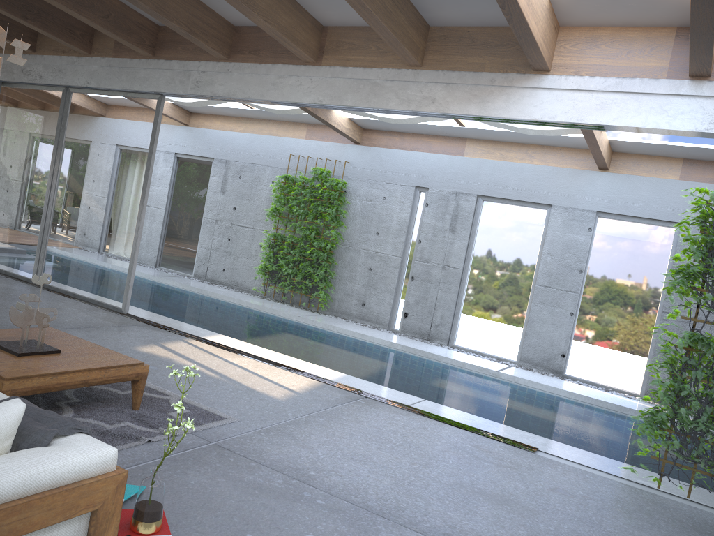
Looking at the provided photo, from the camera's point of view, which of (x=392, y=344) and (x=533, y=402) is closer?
(x=533, y=402)

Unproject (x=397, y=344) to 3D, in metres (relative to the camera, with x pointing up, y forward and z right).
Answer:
(-1.15, 9.32, 0.62)

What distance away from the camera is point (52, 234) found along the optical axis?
27.6 feet

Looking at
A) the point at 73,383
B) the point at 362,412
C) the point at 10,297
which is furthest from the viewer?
the point at 10,297

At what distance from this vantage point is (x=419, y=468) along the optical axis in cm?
426

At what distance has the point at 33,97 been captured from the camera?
877cm

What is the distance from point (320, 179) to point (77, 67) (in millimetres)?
4348

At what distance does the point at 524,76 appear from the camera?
525 centimetres

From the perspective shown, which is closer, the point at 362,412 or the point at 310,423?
the point at 310,423

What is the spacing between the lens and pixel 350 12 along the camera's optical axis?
5.80 metres

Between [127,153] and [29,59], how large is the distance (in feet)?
7.66

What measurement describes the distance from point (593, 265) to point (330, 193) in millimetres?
4488

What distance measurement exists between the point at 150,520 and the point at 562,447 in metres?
3.96

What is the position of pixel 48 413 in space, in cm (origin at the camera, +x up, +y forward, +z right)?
(-60, 254, -127)

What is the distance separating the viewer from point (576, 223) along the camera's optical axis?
29.9 ft

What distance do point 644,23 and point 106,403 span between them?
16.1 ft

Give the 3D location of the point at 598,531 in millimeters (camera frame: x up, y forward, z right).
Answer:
(-1608, 3778, 1476)

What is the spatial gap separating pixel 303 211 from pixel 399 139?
2106mm

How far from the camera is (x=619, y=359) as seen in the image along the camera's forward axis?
347 inches

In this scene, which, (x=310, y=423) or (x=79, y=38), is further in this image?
(x=79, y=38)

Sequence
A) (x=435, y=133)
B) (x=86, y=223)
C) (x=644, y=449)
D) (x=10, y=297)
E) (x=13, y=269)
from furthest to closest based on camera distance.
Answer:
1. (x=435, y=133)
2. (x=13, y=269)
3. (x=86, y=223)
4. (x=10, y=297)
5. (x=644, y=449)

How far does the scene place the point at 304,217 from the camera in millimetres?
11157

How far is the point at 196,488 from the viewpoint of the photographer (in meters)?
3.32
